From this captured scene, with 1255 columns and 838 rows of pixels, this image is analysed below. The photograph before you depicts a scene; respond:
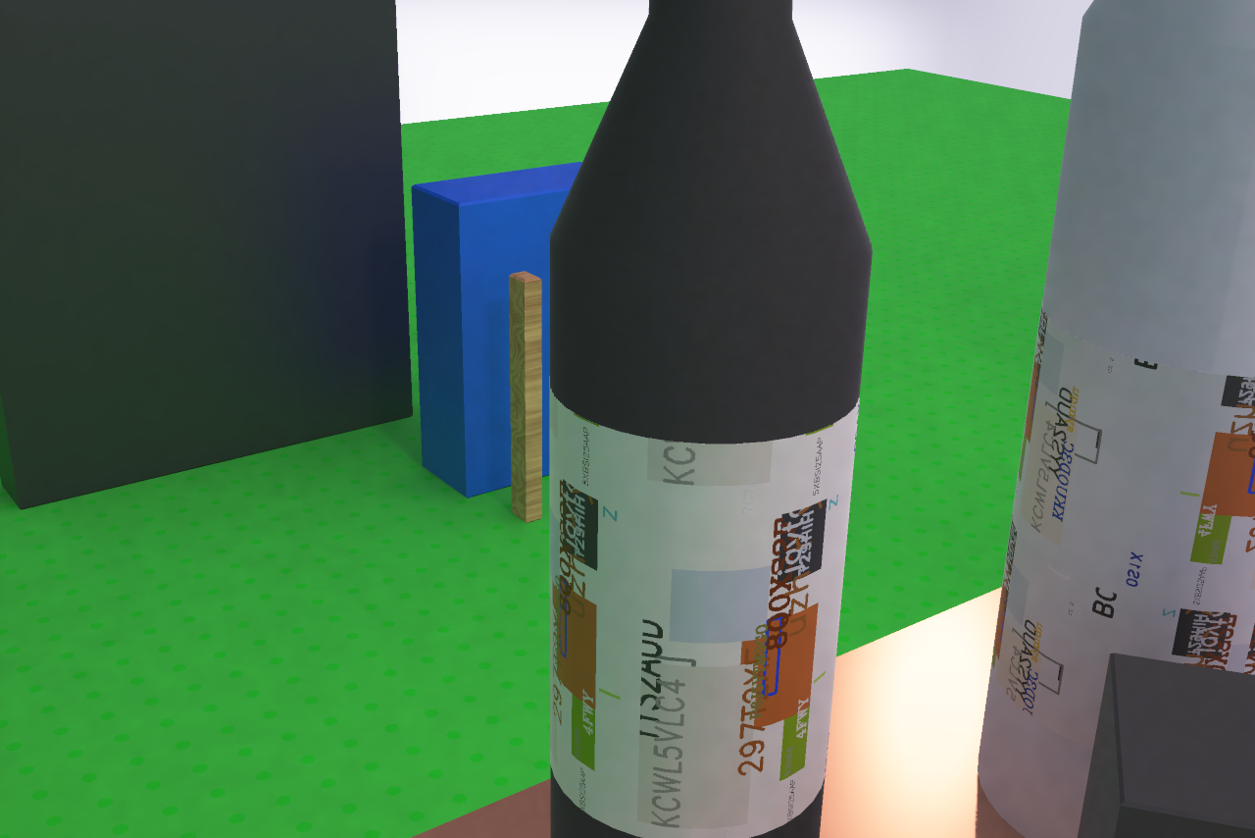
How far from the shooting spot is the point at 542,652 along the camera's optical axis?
1873mm

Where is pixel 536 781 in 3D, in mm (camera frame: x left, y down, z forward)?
(104, 416, 1619)

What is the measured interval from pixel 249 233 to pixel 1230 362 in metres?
2.117

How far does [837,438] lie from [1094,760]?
10.4cm

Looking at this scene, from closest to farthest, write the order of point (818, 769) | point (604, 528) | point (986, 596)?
point (604, 528) < point (818, 769) < point (986, 596)

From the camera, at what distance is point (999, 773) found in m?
0.428

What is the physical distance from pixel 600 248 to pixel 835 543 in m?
0.094

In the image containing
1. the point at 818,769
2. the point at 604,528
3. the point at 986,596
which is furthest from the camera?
the point at 986,596

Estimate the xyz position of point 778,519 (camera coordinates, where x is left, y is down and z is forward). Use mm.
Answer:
(-35, 23, 323)

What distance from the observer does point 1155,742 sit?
0.307 metres

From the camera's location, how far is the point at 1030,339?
10.107ft

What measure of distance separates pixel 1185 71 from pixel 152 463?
2204 mm

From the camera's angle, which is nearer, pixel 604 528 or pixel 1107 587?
pixel 604 528

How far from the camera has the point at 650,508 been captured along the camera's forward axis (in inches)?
12.63

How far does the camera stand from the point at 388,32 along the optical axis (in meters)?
2.327

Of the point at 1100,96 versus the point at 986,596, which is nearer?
the point at 1100,96

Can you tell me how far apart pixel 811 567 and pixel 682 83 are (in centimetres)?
11.7

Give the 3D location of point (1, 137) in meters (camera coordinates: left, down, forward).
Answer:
(0.900, -0.404, 2.025)

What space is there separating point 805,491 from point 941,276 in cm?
328.6

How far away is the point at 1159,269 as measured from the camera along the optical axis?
13.54 inches

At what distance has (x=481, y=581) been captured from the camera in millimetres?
2045

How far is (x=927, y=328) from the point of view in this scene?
3.133 meters
